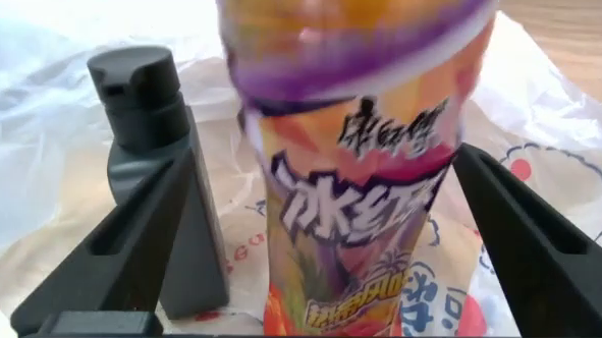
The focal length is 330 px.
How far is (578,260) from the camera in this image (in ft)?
0.24

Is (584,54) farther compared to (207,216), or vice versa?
(584,54)

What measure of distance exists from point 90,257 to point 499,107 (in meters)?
0.16

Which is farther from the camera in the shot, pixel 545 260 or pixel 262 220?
pixel 262 220

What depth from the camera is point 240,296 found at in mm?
187

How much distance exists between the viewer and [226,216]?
0.767ft

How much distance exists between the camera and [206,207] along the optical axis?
139 millimetres

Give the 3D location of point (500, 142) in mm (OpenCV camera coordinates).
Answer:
(101, -14, 169)

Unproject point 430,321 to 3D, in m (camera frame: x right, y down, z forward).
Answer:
(0.066, 0.078, 0.171)

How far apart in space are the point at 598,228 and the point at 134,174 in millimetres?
181

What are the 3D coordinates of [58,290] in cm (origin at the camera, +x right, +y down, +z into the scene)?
(-4.8, 2.4, 6.6)

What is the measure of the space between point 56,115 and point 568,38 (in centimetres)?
39.9

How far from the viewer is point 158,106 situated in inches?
4.93

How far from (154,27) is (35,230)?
4.90 inches

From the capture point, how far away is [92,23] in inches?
6.32

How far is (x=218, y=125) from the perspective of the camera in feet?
0.89

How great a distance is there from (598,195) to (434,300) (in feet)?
0.29

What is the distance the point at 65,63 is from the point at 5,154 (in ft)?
0.17

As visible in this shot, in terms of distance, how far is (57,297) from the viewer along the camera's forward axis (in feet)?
0.21

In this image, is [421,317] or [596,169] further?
[421,317]

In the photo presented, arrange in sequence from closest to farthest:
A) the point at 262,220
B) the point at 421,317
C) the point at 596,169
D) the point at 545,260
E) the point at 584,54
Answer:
the point at 545,260 < the point at 596,169 < the point at 421,317 < the point at 262,220 < the point at 584,54

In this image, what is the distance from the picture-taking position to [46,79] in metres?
0.16

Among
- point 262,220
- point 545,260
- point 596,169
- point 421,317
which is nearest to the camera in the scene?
point 545,260
